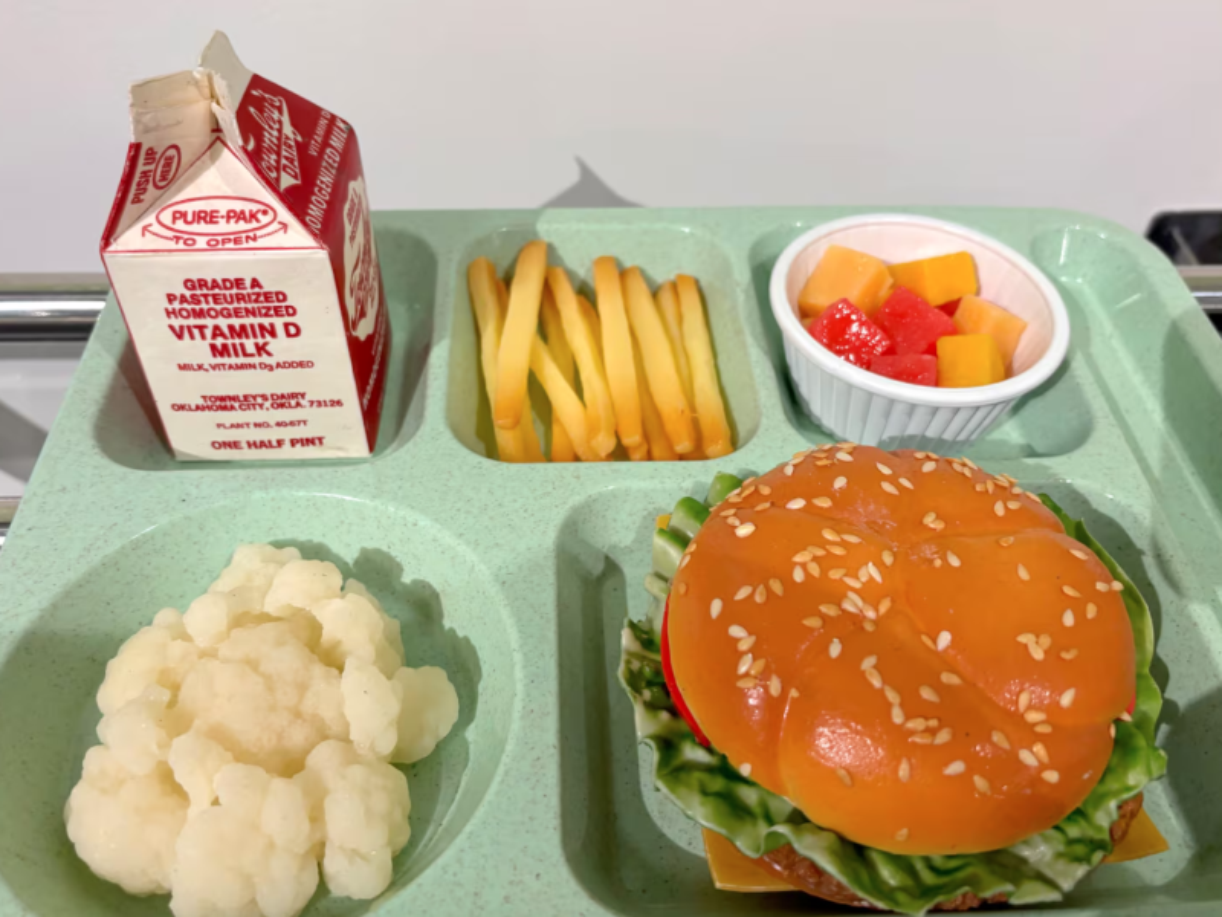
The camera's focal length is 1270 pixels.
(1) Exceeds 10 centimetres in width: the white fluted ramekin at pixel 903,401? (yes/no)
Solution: no
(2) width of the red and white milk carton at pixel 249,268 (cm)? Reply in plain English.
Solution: I'd put it at 6.4 centimetres.
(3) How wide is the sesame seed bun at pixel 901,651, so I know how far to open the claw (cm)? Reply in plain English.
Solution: Best guess: 9.7 centimetres.
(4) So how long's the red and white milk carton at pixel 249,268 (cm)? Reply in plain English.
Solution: Around 10.2 centimetres, longest side.
